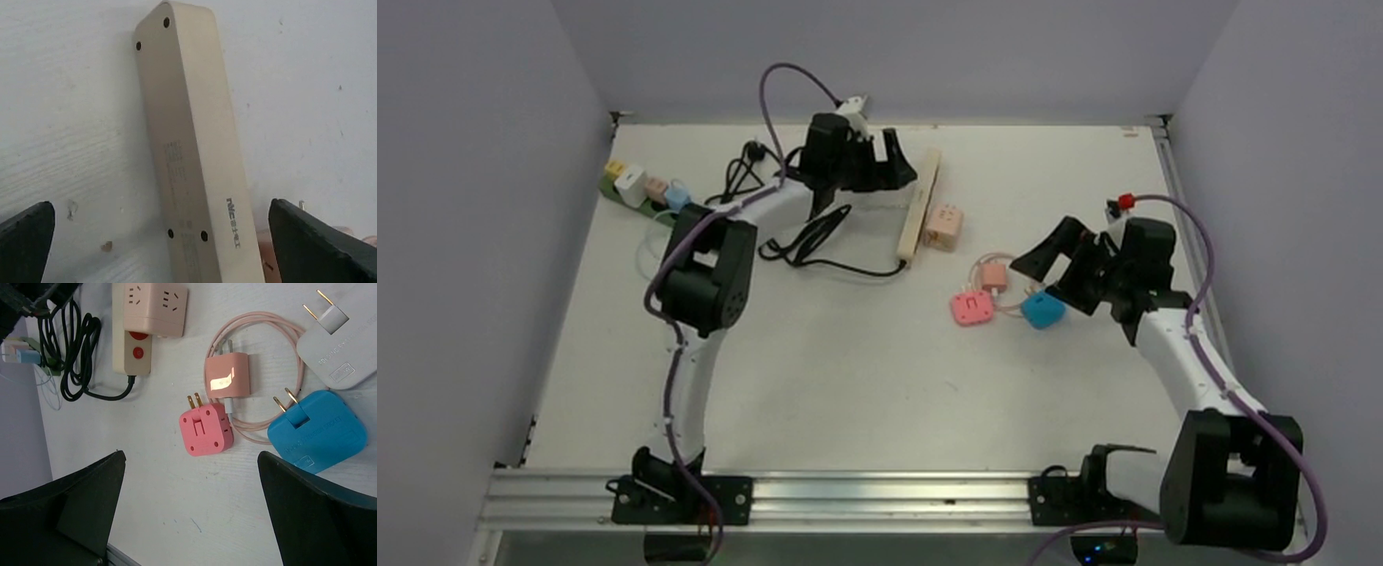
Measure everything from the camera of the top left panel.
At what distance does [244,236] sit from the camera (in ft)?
0.62

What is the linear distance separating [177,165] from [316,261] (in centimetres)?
10.6

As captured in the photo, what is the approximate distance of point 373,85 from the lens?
1.193 ft

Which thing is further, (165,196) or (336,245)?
(165,196)

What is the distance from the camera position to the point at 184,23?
18.9 cm

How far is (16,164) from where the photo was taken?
0.18 metres

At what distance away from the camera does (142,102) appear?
8.75 inches

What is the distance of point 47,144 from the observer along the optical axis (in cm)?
18.9

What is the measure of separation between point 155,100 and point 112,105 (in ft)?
0.08

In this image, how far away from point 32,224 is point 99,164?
7.9 cm

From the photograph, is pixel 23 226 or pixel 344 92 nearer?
pixel 23 226

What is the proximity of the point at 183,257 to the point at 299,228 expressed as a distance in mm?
101

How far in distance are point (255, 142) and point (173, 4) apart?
0.12 meters

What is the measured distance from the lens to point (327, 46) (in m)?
0.33

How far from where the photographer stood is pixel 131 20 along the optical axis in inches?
8.99

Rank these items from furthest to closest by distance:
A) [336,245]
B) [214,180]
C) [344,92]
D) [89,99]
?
[344,92], [89,99], [214,180], [336,245]

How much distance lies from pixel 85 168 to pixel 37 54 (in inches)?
2.54

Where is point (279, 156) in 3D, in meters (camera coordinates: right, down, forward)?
(0.067, 0.011, 0.277)

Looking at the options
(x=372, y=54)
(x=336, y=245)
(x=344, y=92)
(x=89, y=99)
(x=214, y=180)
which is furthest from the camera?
(x=372, y=54)

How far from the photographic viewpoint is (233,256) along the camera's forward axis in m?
0.18

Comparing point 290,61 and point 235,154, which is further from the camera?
point 290,61

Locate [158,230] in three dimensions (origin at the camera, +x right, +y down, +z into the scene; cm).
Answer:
(-1.7, 5.1, 21.4)

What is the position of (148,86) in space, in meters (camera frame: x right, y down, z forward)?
(-0.023, -0.031, 0.213)
